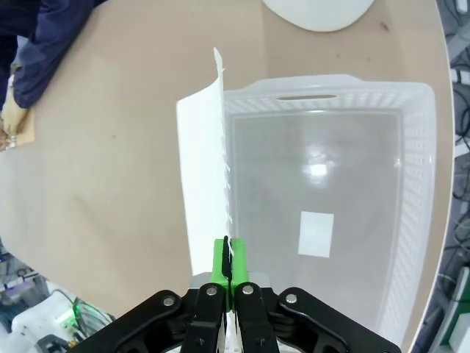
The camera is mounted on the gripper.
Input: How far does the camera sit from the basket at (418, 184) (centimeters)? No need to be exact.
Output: around 19 centimeters
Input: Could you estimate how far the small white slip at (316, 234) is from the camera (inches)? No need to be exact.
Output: around 11 inches
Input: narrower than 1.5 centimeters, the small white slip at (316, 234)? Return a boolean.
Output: false
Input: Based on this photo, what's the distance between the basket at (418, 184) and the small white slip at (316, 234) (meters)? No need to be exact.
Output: around 0.13 meters
